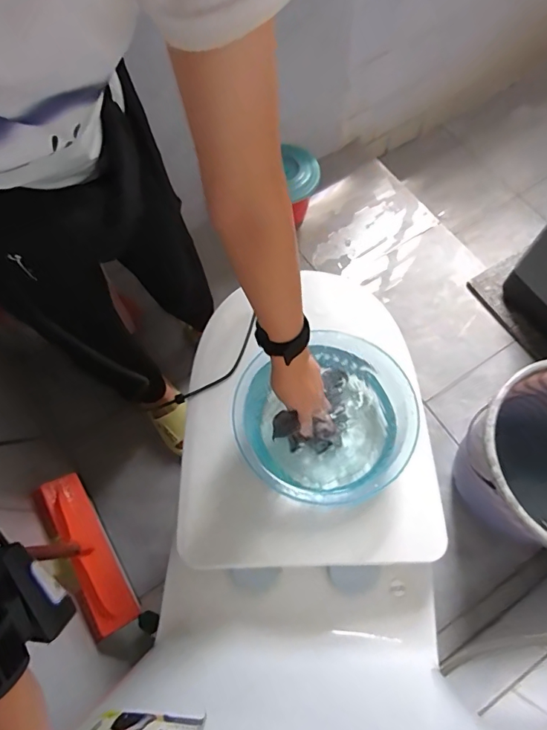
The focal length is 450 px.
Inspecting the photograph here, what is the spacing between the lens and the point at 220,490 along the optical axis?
0.625 metres

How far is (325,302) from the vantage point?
771 mm

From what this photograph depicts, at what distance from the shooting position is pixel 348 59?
1.166 metres

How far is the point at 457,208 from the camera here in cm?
158.7

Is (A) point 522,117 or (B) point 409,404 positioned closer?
(B) point 409,404

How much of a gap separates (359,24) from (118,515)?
136.5cm

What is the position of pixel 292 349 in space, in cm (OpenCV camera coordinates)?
(2.1, -1.7, 48.7)

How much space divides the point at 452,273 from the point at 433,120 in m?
0.763

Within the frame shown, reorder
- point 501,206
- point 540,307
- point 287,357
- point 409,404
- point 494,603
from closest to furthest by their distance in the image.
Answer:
point 287,357, point 409,404, point 494,603, point 540,307, point 501,206

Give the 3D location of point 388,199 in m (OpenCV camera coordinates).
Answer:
(0.353, -0.508, 1.377)

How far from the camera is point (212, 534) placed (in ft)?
1.953

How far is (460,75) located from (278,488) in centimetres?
168.8

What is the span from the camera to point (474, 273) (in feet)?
4.140

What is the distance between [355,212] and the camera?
1371mm

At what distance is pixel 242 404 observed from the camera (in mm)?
589

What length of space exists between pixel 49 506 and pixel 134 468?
419 mm

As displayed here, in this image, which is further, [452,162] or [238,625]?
[452,162]

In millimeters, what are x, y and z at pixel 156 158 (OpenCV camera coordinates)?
(-163, -287, 623)

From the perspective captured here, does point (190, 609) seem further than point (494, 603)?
No

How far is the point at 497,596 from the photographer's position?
94.7 cm

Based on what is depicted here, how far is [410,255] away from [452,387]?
39.5 cm

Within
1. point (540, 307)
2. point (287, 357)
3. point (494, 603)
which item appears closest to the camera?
point (287, 357)

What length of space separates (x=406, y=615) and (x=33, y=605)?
1.580ft
